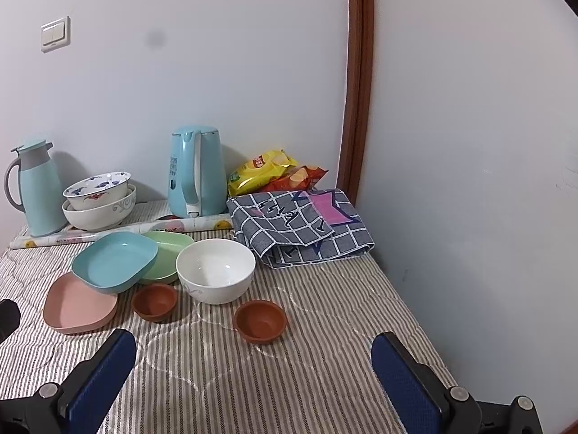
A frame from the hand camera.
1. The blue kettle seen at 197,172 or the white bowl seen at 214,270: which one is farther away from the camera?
Looks like the blue kettle.
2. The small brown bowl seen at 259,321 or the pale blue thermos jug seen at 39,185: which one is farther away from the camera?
Looks like the pale blue thermos jug.
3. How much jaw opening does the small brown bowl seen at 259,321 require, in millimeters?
My estimate is 68 millimeters.
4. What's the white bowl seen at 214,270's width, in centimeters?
Maybe 11.8 centimeters.
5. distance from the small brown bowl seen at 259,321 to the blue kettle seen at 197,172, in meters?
0.340 meters or so.
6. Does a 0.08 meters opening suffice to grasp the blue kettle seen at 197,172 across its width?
no
